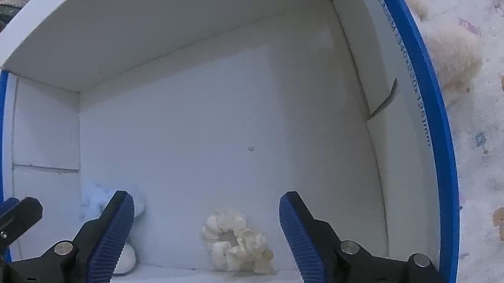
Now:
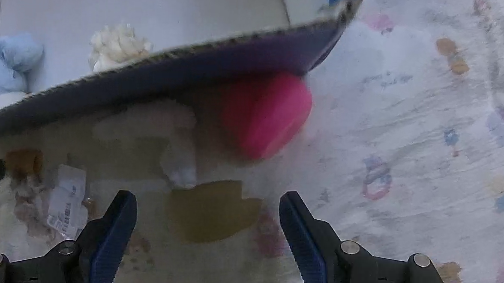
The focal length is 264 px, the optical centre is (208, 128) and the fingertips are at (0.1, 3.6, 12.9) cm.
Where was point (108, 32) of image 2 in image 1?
[224, 218]
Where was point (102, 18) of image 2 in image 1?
[205, 184]
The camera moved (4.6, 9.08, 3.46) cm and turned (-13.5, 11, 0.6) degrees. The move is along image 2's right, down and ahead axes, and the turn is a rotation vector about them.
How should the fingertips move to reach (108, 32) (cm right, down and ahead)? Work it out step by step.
Same point in image 1: (224, 218)
Lens distortion: too large to triangulate
Depth: about 17.6 cm
Right of the camera: about -7.4 cm
Down from the camera: about -7.1 cm
From the fingertips = (right, down, depth) - fingertips = (-7.4, -7.1, 17.6) - (0.1, 3.6, 12.9) = (-7.5, -10.7, 4.7) cm
Between the fingers? no
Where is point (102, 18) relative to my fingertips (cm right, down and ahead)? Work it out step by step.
Same point in image 1: (205, 184)
Lens distortion: too large to triangulate
Depth: about 18.9 cm
Right of the camera: about -8.6 cm
Down from the camera: about -9.0 cm
From the fingertips = (right, down, depth) - fingertips = (-8.6, -9.0, 18.9) - (0.1, 3.6, 12.9) = (-8.7, -12.6, 6.0) cm
Between the fingers? no
